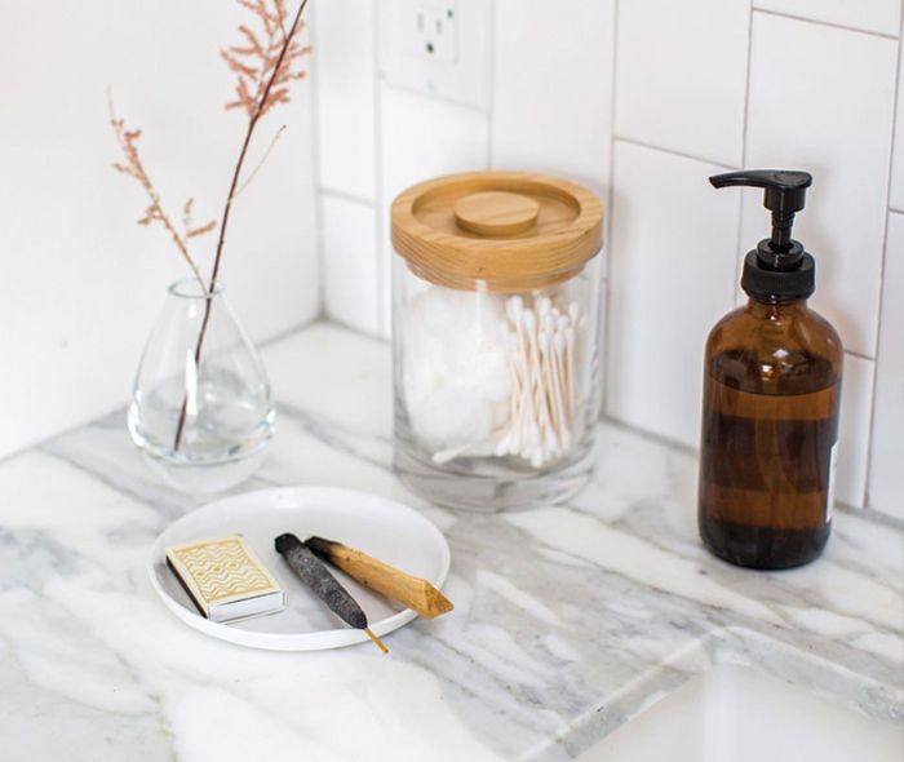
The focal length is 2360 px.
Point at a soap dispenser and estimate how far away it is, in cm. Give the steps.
Pixel: (769, 402)
Endpoints: (765, 568), (776, 169)
Apparent size = sqrt((776 - 765)**2 + (568 - 169)**2) = 399 px
True size ~ 17.2 cm
Depth = focal length * true size / apparent size = 2360 * 17.2 / 399 = 101.7 cm
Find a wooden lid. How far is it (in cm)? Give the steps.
Pixel: (497, 229)
Endpoints: (394, 229), (601, 229)
Apparent size = 601 - 394 = 207 px
True size ~ 9.3 cm
Depth = focal length * true size / apparent size = 2360 * 9.3 / 207 = 106.0 cm
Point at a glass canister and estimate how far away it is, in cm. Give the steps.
Pixel: (495, 337)
Endpoints: (495, 510), (497, 172)
Apparent size = sqrt((497 - 495)**2 + (510 - 172)**2) = 338 px
True size ~ 15.4 cm
Depth = focal length * true size / apparent size = 2360 * 15.4 / 338 = 107.5 cm
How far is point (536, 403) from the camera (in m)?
1.07
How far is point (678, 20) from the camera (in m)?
1.06
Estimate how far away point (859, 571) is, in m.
1.05
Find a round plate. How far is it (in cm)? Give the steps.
Pixel: (306, 521)
Endpoints: (149, 570), (448, 552)
Apparent size = sqrt((448 - 149)**2 + (570 - 552)**2) = 300 px
True size ~ 13.6 cm
Depth = focal length * true size / apparent size = 2360 * 13.6 / 300 = 107.0 cm
